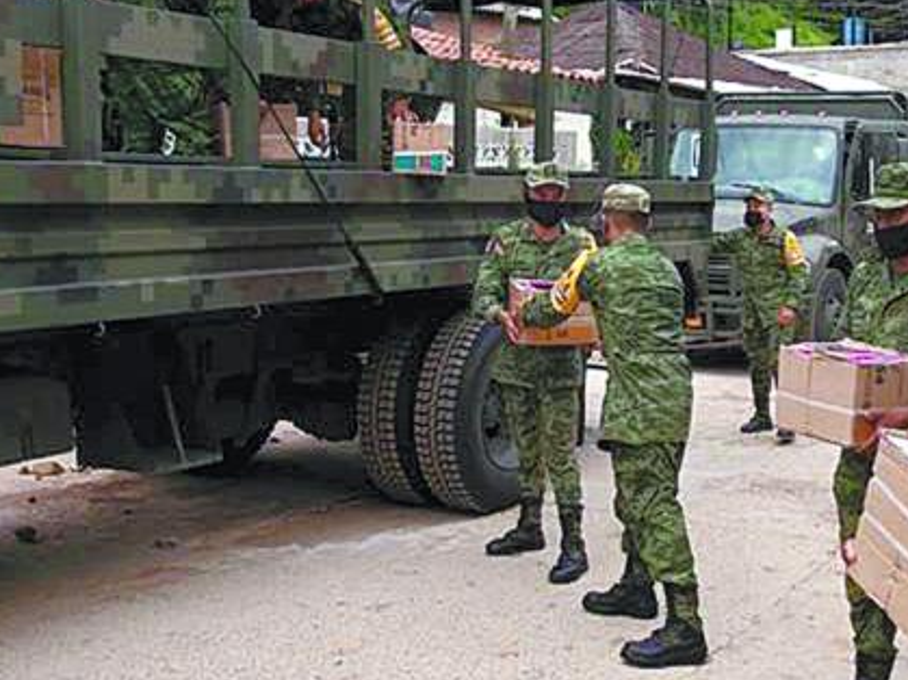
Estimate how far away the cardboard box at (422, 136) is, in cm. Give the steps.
Opposite edges: (391, 136), (453, 136)
Physical size ≈ 26.1 cm
Size in pixels = 453 − 391 = 62 px
Focal length ≈ 1450 px
Depth = focal length × physical size / size in pixels = 1450 × 26.1 / 62 = 610.4 cm
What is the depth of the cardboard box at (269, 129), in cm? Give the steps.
Opposite edges: (218, 127), (299, 127)
Physical size ≈ 28.9 cm
Size in pixels = 299 − 218 = 81 px
Depth = focal length × physical size / size in pixels = 1450 × 28.9 / 81 = 517.3 cm
